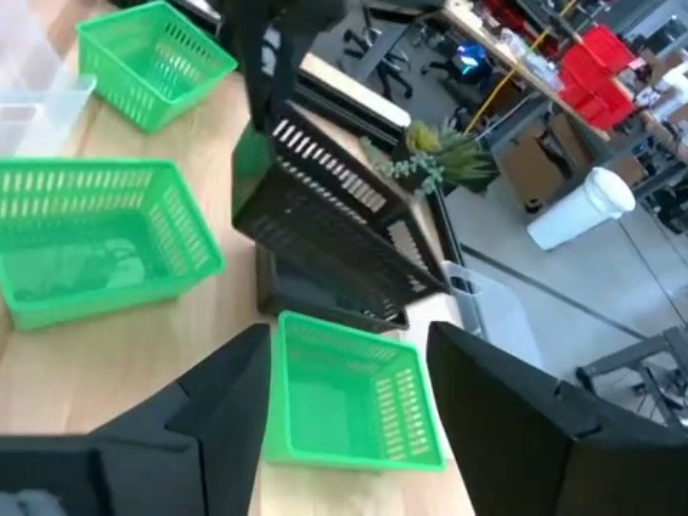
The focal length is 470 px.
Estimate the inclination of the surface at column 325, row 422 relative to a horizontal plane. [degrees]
1
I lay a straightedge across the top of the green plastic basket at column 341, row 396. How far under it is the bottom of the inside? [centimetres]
5.3
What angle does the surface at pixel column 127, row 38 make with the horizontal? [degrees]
78
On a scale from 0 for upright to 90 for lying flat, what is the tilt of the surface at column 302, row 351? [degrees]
11
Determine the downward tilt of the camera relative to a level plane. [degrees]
35
